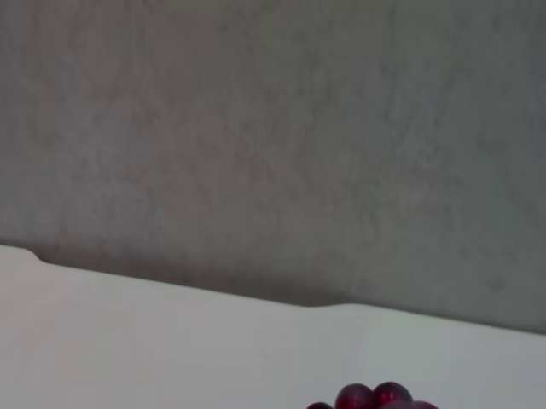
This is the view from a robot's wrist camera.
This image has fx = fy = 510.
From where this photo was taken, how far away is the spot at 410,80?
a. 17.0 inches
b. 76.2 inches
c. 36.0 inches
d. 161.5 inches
a. 17.0 inches
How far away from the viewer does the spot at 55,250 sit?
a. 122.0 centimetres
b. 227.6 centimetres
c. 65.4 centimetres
c. 65.4 centimetres
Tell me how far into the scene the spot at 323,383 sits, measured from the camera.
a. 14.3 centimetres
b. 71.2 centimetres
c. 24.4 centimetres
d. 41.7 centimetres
d. 41.7 centimetres
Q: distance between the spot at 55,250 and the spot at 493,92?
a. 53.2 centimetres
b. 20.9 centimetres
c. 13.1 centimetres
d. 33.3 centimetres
a. 53.2 centimetres
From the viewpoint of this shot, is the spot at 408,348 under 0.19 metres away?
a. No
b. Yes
a. No
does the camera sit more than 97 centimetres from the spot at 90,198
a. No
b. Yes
a. No
